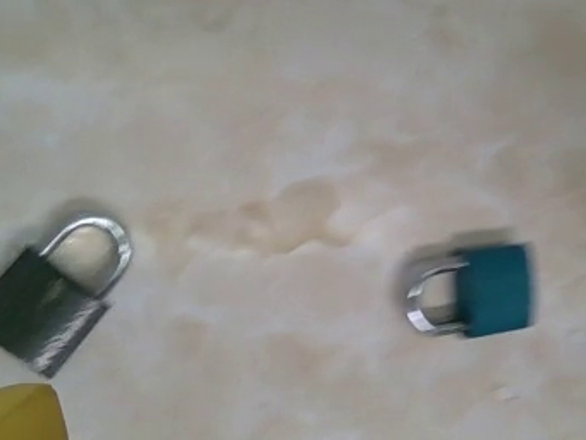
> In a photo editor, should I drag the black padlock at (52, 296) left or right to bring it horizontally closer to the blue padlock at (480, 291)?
right
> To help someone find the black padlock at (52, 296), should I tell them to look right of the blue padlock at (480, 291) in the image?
no
